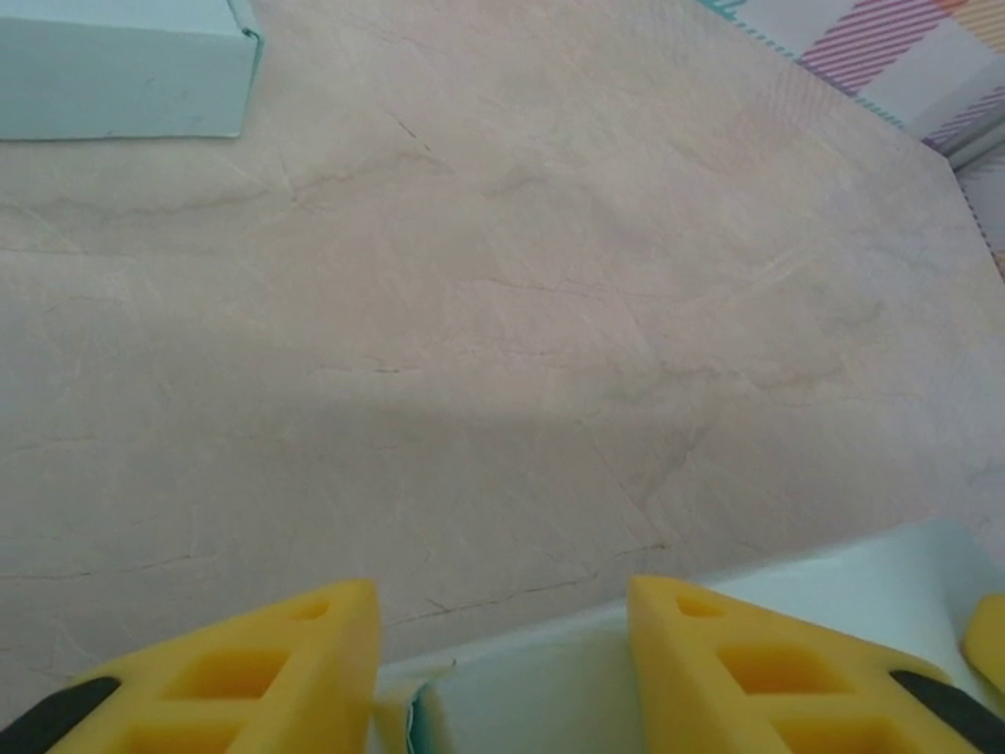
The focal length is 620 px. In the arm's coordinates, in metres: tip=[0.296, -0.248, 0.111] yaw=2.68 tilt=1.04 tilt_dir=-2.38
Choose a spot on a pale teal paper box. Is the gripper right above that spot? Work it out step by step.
Pale teal paper box: pixel (91, 69)
Spot straight below the gripper: (316, 655)
Error right in the picture ≈ -0.092 m
Error up in the picture ≈ 0.144 m
Picture right, in the arm's axes = (cos(yaw), sin(yaw)) = (cos(2.68), sin(2.68)) = (-0.895, 0.445)
Picture up, in the arm's axes = (-sin(yaw), cos(yaw)) = (-0.445, -0.895)
Move = error right · picture right + error up · picture up = -0.092 · (-0.895, 0.445) + 0.144 · (-0.445, -0.895) = (0.018, -0.170) m
New position = tip + move = (0.296, -0.248) + (0.018, -0.170) = (0.314, -0.418) m
Distance to move = √(0.018² + (-0.170)²) = 0.171 m
Lined up (within 0.02 m)? 0.171 ≥ 0.02, so no
